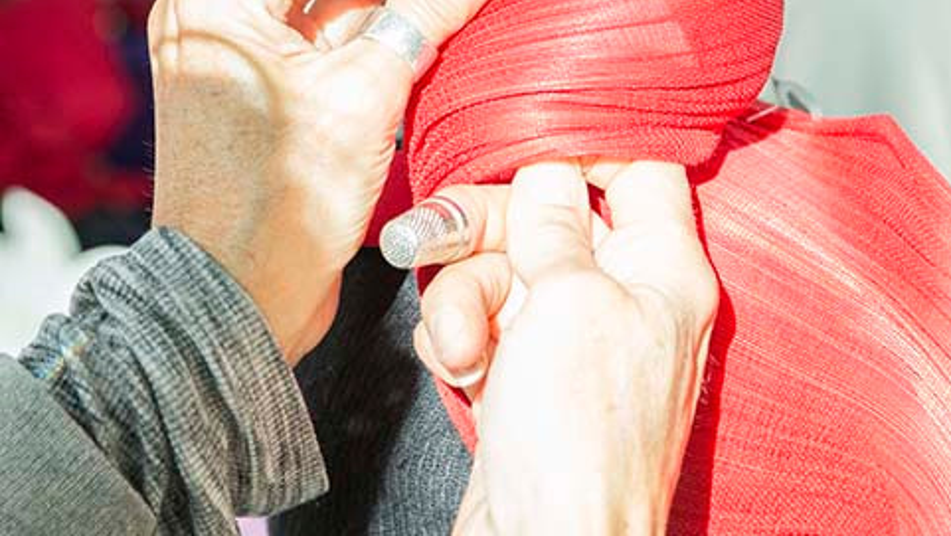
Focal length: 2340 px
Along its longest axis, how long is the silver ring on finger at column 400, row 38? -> 2.2 cm
